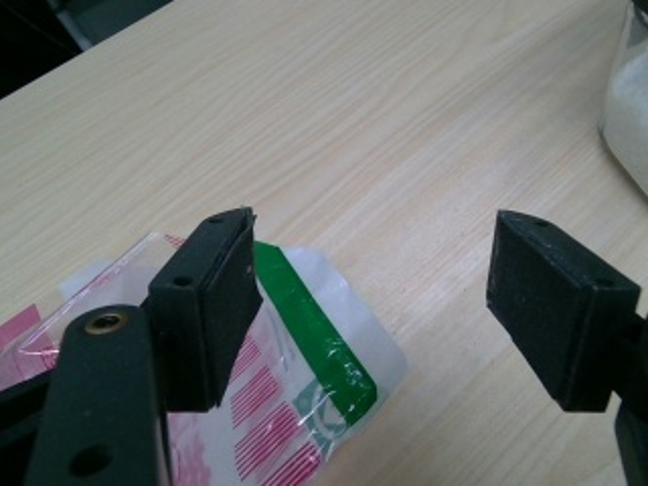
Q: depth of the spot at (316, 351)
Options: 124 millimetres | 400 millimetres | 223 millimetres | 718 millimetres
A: 124 millimetres
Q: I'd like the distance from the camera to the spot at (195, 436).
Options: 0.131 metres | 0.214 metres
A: 0.131 metres
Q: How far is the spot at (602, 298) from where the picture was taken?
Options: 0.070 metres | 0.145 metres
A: 0.070 metres
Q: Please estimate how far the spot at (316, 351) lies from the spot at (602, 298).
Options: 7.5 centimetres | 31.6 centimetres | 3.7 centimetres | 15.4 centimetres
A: 7.5 centimetres
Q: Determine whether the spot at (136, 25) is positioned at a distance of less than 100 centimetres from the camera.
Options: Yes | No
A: Yes
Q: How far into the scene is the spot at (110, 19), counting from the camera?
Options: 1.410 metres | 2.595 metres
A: 1.410 metres
